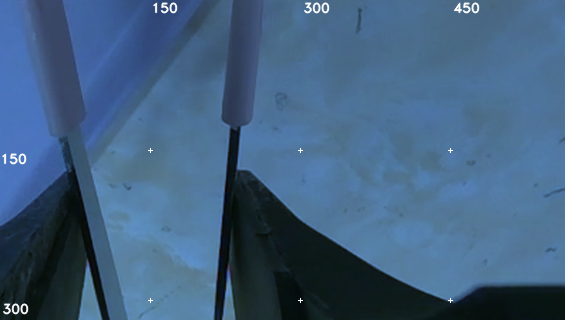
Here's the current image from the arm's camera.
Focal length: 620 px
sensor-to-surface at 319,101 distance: 184 mm
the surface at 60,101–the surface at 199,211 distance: 63 mm
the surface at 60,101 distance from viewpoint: 157 mm
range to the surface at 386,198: 213 mm
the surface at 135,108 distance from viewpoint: 173 mm
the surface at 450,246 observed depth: 232 mm
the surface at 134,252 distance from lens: 206 mm
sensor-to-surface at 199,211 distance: 201 mm
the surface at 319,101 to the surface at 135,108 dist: 54 mm
